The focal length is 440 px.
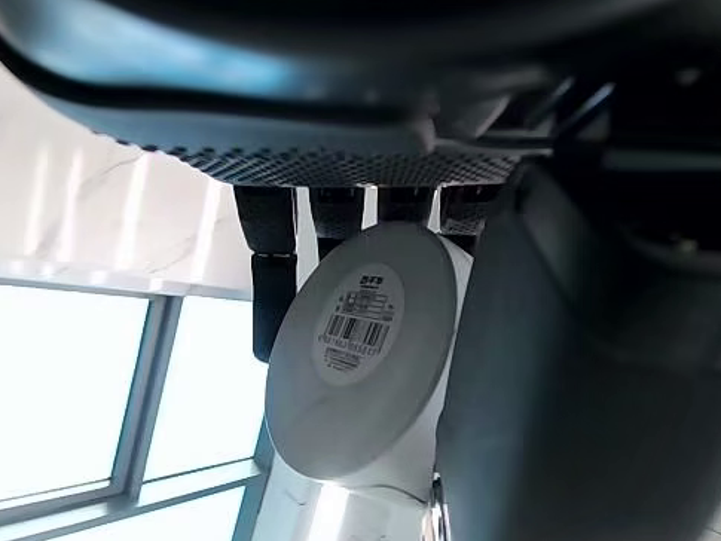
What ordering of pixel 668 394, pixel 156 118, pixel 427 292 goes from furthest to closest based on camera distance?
pixel 427 292 → pixel 156 118 → pixel 668 394

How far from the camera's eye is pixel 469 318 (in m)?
0.06

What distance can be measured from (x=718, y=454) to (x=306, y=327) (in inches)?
3.47

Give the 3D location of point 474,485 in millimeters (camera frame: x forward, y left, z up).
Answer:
(58, -16, -29)

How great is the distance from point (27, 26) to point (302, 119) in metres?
0.04

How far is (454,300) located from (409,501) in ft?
0.13

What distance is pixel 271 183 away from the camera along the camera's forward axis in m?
0.10

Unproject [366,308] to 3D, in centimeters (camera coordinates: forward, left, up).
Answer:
(10.4, -0.2, -0.9)

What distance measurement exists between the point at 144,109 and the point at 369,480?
7.5cm

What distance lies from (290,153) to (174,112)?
1.8 cm

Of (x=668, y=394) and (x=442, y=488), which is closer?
(x=668, y=394)

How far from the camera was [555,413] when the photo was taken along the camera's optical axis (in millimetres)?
46

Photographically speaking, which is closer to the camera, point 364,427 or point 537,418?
point 537,418

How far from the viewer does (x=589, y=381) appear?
0.04 meters

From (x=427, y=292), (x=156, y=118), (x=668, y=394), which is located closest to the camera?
(x=668, y=394)

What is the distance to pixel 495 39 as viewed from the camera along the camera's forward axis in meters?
0.04

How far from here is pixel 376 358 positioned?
93 mm

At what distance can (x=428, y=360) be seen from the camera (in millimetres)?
84

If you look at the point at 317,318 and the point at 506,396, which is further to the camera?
the point at 317,318

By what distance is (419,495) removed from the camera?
0.08 m

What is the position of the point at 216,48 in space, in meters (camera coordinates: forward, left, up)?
(0.050, 0.015, 0.024)

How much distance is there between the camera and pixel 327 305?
11.4 centimetres
